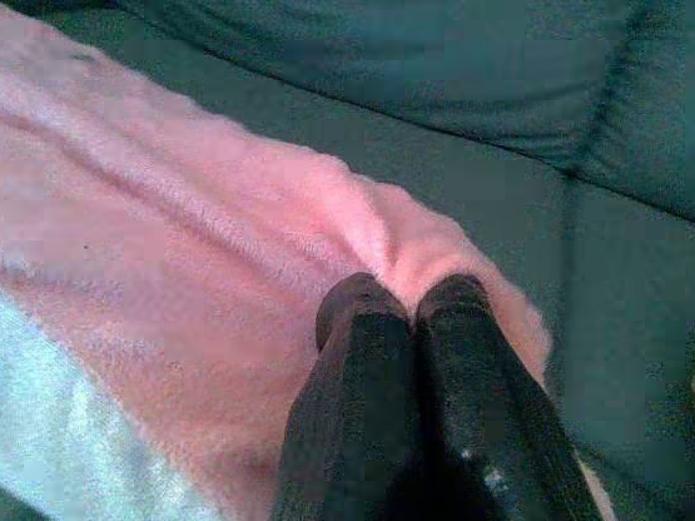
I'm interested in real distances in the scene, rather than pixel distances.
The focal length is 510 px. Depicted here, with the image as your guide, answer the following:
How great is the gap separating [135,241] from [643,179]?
0.435m

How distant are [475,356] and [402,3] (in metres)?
0.407

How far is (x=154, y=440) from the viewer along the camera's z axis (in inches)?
3.14

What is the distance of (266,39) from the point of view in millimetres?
439

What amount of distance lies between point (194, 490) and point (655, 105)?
0.459 m

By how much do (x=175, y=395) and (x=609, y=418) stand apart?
0.233 metres

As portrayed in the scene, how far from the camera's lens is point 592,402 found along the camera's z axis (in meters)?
0.252

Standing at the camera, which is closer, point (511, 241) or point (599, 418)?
point (599, 418)

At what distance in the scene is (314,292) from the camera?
0.106 metres

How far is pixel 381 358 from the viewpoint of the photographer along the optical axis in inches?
2.58

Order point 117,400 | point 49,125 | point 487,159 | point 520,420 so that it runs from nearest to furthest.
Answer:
point 520,420
point 117,400
point 49,125
point 487,159

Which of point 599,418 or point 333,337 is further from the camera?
point 599,418

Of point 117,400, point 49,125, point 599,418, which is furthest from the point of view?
point 599,418

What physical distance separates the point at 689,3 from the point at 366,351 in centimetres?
47.3

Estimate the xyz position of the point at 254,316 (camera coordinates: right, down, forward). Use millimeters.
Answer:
(-18, 11, 100)

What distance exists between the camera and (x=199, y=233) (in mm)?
114

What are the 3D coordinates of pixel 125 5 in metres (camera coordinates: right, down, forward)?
(-0.215, -0.247, 0.489)

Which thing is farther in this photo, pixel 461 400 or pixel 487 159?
pixel 487 159

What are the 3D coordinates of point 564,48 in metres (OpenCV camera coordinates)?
(0.179, -0.176, 0.407)

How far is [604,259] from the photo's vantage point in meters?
0.336

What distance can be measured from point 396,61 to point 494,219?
17.0 cm

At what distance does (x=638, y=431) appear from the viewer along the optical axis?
241 mm

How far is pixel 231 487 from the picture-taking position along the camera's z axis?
75mm
